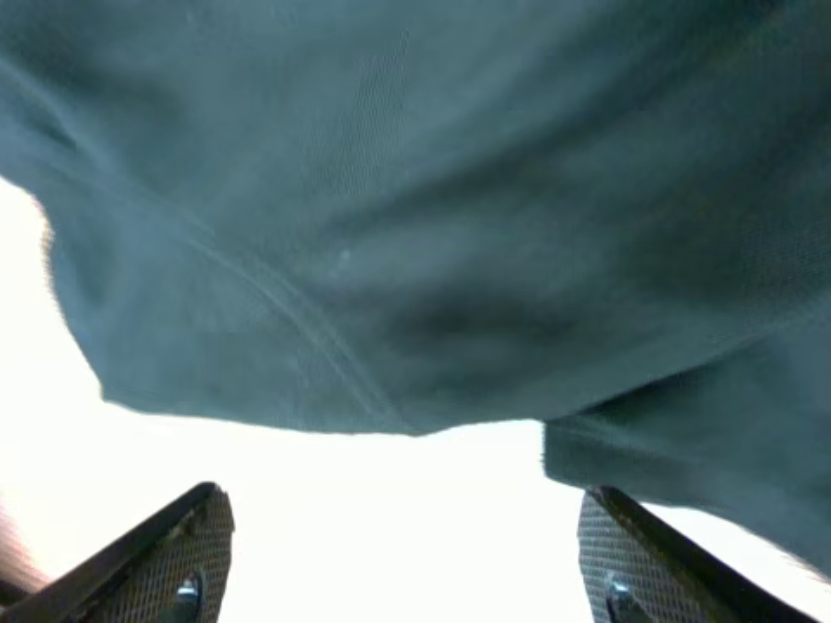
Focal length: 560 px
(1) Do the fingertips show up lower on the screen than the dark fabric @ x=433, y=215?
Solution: yes
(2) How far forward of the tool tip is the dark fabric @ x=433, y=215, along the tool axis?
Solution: about 10.6cm
